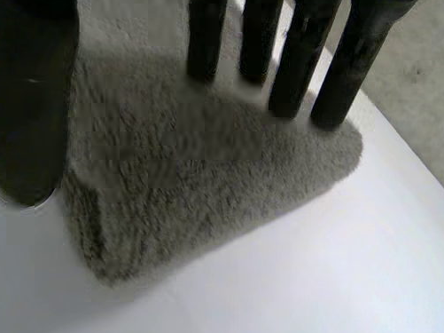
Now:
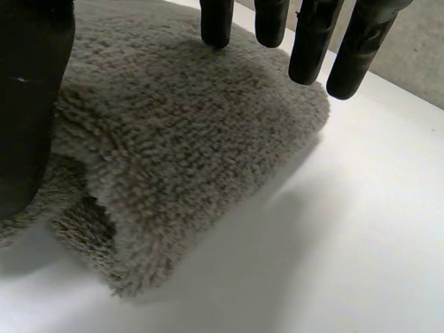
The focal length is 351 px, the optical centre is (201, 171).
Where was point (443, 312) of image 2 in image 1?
[289, 236]
